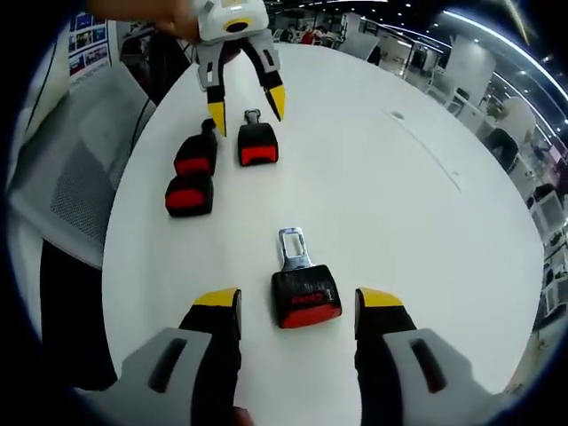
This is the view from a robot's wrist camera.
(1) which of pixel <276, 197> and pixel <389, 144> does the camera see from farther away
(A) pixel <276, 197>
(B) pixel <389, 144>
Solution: (B) pixel <389, 144>
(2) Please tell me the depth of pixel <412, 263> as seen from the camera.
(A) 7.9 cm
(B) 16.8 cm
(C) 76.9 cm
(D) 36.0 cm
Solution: (B) 16.8 cm
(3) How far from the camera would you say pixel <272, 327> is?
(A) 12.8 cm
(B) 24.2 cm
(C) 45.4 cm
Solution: (A) 12.8 cm
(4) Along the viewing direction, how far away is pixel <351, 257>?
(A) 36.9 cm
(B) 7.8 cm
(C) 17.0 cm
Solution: (C) 17.0 cm
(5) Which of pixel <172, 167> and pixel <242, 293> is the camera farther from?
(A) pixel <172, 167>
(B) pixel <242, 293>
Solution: (A) pixel <172, 167>
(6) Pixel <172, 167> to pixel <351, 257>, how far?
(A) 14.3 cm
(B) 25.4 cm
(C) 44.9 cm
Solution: (B) 25.4 cm
